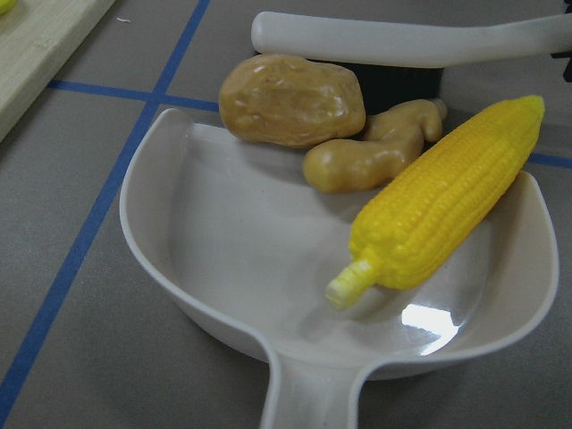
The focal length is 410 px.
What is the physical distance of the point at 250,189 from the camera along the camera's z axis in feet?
0.867

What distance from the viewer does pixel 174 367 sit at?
20.5cm

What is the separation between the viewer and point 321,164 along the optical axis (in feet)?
0.808

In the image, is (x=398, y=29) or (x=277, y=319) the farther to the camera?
(x=398, y=29)

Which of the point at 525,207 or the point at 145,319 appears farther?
the point at 525,207

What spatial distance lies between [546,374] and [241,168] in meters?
0.207

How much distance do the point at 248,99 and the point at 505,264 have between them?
176mm

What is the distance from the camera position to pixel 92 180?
26.5 centimetres

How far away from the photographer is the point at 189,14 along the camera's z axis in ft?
1.221

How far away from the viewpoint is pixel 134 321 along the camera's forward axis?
21.7 cm

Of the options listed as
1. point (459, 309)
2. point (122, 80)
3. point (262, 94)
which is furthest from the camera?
point (122, 80)

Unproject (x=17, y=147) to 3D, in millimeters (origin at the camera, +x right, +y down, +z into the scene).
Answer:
(-179, -46, 276)

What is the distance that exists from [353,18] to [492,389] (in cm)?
32.5

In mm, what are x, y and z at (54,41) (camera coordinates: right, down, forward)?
(-178, -134, 316)

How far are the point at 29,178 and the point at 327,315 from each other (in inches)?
8.05

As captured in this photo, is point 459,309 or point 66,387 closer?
point 66,387

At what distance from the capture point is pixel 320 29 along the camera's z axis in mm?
272

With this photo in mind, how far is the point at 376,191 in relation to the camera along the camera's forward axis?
0.261 metres

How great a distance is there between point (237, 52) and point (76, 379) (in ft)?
0.879

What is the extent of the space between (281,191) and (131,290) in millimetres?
106

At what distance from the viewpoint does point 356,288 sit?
8.09 inches

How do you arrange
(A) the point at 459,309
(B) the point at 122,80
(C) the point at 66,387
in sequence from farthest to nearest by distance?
(B) the point at 122,80
(A) the point at 459,309
(C) the point at 66,387

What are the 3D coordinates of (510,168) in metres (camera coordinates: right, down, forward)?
(0.127, -0.027, 0.234)
